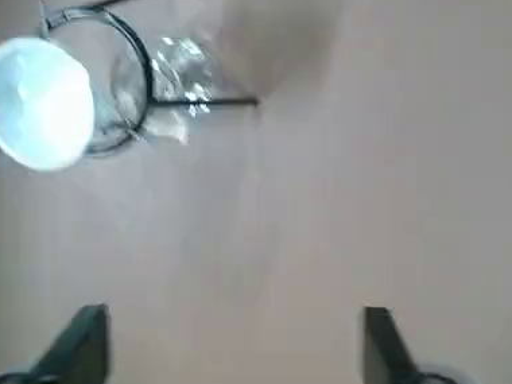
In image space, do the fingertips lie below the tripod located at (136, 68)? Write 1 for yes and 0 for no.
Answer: 1.
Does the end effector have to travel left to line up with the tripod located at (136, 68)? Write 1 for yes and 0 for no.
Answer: 1
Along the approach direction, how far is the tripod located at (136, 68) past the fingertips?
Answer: ~27.4 centimeters.
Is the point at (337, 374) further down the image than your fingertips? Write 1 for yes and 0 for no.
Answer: 1.
